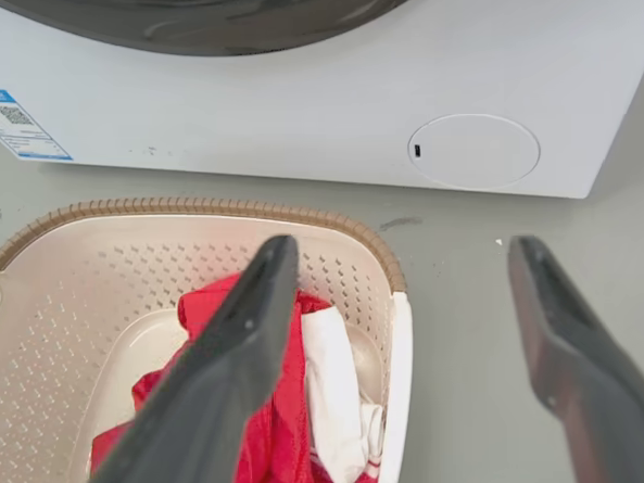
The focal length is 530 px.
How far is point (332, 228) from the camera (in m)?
0.374
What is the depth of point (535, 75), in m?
0.385
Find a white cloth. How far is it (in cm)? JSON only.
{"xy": [344, 418], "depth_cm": 37.8}
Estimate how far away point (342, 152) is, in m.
0.496
